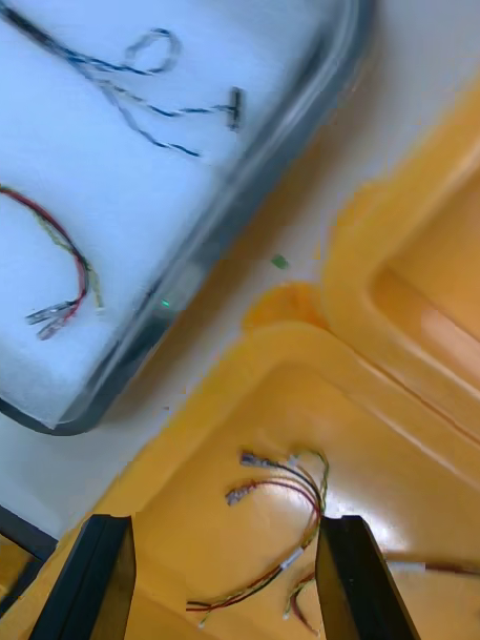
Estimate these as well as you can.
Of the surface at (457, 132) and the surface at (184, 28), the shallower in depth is the surface at (457, 132).
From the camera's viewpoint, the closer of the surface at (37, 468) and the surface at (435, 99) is the surface at (435, 99).
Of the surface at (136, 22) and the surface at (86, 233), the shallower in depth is the surface at (136, 22).
